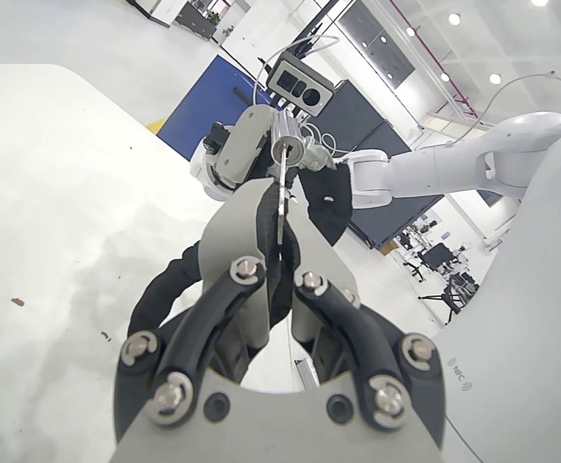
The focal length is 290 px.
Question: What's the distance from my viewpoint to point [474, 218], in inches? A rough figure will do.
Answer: 226 in

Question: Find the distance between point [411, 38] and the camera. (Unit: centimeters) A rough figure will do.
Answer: 554 cm

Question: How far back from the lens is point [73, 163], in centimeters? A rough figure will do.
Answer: 41 cm

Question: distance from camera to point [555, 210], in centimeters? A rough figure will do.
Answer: 30 cm

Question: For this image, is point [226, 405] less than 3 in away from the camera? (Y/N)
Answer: Y

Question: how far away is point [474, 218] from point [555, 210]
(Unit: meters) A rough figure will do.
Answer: 6.55 m

